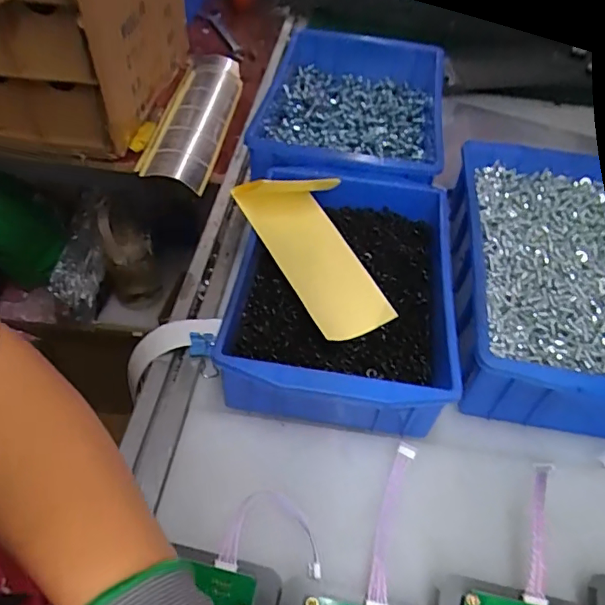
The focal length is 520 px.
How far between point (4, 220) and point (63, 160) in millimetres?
253

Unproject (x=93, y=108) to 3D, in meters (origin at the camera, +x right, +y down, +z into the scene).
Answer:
(-0.239, -0.222, 0.597)

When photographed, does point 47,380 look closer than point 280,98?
Yes

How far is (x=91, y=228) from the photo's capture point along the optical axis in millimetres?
1001

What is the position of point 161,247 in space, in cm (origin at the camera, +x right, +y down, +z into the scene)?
(-28.1, -10.9, 104.6)

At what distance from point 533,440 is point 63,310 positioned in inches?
35.09

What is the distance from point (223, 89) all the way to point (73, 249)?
441 mm

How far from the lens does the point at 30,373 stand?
29.8 centimetres

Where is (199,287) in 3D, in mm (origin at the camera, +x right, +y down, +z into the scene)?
(-100, -14, 508)

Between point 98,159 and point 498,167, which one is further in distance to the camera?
point 98,159

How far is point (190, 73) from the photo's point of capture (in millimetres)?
784

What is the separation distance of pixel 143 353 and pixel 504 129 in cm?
58.2

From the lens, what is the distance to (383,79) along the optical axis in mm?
684

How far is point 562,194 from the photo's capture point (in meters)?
0.516

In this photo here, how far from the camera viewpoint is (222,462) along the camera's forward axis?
0.388 meters

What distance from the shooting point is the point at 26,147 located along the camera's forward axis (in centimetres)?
65.3

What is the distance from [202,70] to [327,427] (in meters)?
0.601

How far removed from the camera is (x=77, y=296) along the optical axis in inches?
39.64

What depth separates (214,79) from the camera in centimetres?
77.7

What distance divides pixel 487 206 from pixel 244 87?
45.5cm

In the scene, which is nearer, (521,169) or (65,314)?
(521,169)

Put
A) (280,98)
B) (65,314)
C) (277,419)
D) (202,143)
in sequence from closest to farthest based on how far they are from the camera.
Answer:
(277,419)
(280,98)
(202,143)
(65,314)

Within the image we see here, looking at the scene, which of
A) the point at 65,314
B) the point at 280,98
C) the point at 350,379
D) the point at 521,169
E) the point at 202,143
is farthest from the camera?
the point at 65,314
